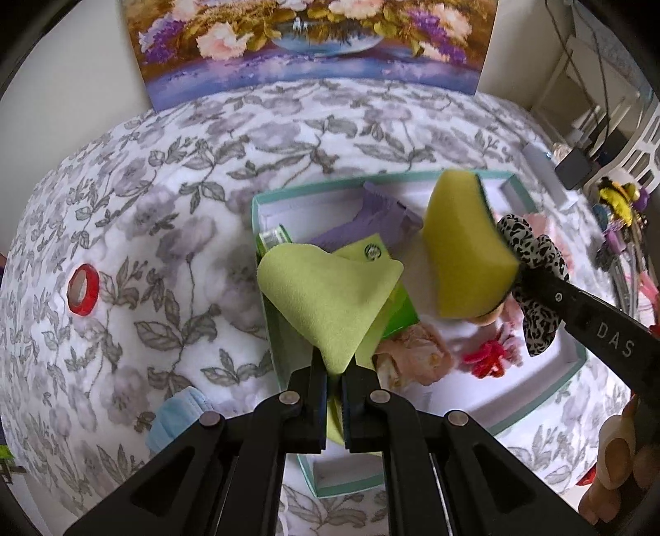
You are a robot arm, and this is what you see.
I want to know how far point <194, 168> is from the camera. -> Point <194, 168> sits about 23.4 centimeters away.
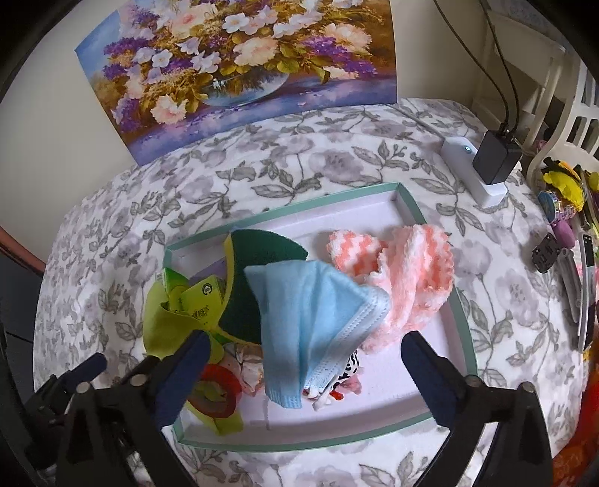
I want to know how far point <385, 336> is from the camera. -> Point <385, 336> sits about 17.0 centimeters away.
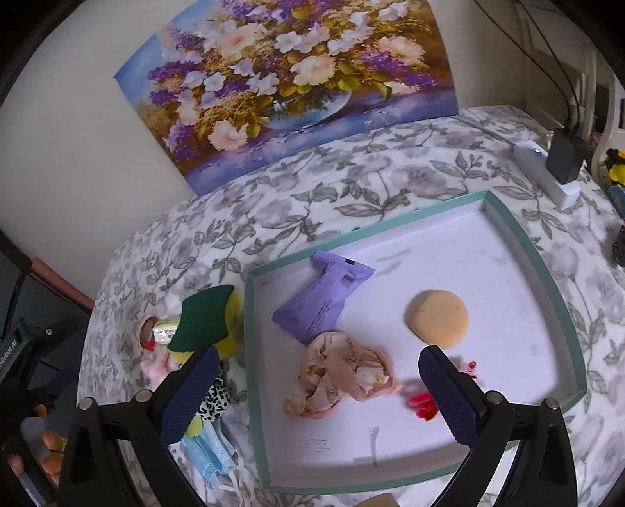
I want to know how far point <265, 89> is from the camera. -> Point <265, 89> sits about 32.3 centimeters away.
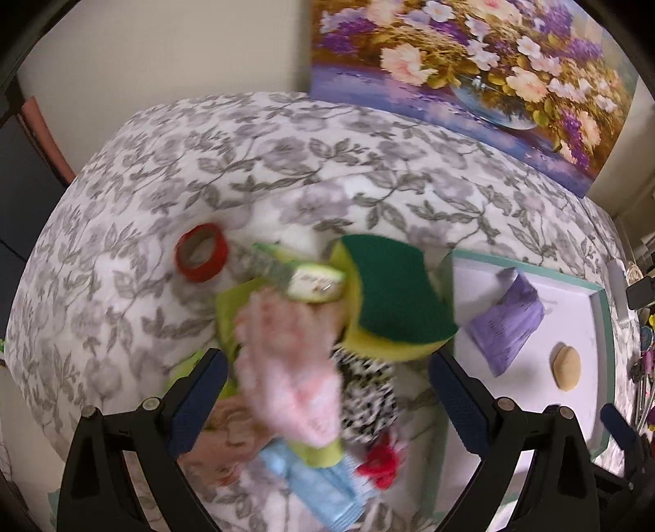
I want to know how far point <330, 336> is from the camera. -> Point <330, 336> sits about 15.2 centimeters away.
